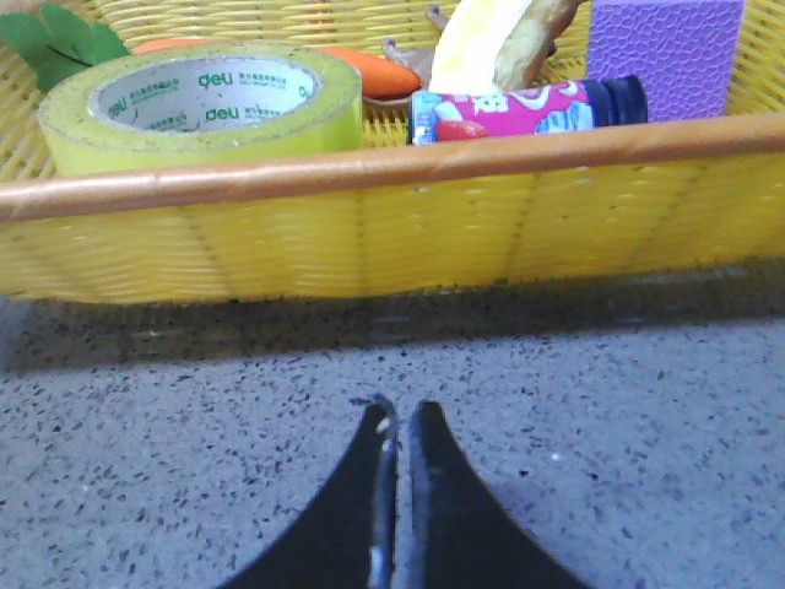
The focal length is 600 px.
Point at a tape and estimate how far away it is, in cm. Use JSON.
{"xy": [202, 109], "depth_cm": 26.2}
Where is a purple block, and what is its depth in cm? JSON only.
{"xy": [662, 55], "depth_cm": 26.3}
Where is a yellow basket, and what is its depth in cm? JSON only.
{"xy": [367, 232], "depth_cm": 16.3}
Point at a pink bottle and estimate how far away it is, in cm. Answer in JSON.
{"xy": [528, 109], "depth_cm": 20.7}
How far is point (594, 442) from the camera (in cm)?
16.3
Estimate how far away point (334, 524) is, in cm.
7.5
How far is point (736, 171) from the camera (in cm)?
15.3
